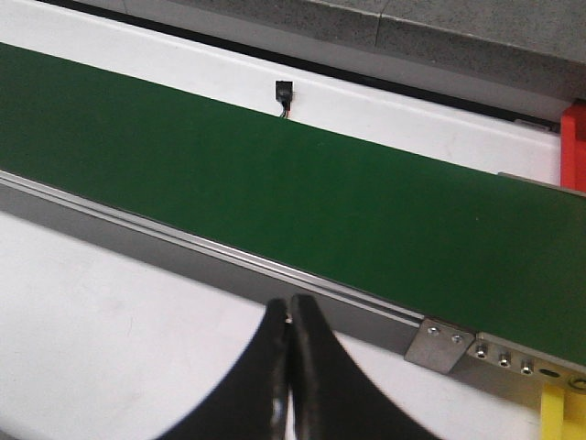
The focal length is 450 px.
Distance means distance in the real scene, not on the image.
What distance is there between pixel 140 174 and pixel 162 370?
154mm

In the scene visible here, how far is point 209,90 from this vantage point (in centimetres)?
55.3

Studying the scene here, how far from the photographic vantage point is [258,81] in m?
0.57

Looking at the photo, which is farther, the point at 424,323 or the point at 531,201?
the point at 531,201

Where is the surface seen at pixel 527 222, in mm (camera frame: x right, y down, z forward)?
(180, 10, 345)

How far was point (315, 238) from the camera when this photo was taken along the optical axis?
332 mm

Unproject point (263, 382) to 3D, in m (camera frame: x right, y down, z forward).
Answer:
(-0.005, 0.029, 0.076)

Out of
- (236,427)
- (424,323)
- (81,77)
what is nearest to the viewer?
(236,427)

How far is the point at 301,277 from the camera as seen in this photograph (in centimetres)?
31.7

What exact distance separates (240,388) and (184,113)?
0.37 m

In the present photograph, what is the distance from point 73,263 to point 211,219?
145 millimetres

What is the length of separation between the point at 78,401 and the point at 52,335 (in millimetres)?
60

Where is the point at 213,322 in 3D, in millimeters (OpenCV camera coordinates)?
(-61, 91, 364)

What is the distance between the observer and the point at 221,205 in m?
0.35

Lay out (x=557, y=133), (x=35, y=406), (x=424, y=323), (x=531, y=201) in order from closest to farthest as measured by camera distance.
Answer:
(x=424, y=323) < (x=35, y=406) < (x=531, y=201) < (x=557, y=133)

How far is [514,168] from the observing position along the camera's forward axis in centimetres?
47.8

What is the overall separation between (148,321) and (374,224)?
0.19 m

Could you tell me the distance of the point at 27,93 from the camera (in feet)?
1.42

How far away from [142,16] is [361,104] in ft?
1.10

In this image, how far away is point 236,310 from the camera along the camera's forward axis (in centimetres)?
37.0

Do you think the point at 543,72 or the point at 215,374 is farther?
the point at 543,72

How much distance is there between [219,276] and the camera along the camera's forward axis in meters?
0.36

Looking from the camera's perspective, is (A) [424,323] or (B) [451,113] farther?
(B) [451,113]
